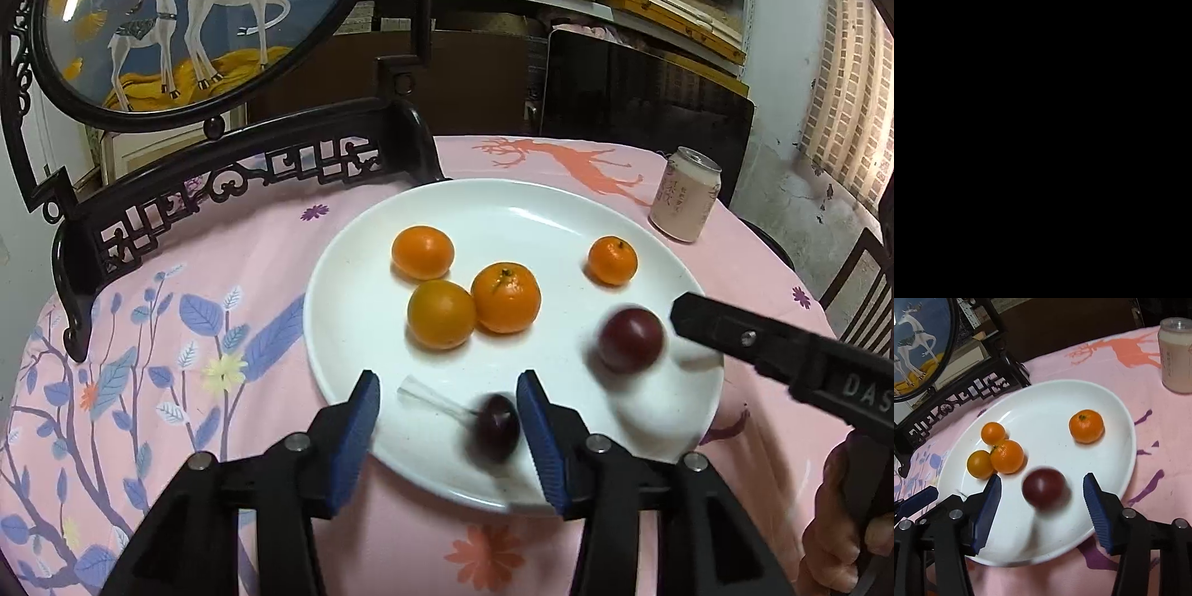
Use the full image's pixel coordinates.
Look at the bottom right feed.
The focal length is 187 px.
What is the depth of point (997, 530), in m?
0.175
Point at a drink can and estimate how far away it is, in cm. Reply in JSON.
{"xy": [1181, 354], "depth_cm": 16.1}
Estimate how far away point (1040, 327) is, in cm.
91.9
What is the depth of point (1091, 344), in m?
0.399
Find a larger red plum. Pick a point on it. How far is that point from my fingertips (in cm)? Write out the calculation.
Where the fingertips would meet: pixel (1045, 481), depth ≈ 12.9 cm
Larger red plum: pixel (1044, 489), depth ≈ 15.0 cm
Ahead = object depth − fingertip depth = 15.0 − 12.9 = 2.1 cm
Right of the fingertips ≈ 0.0 cm
Down from the fingertips ≈ 1.2 cm
Distance = √(ahead² + right² + down²) = √(2.1² + 0.0² + 1.2²) = 2.4 cm
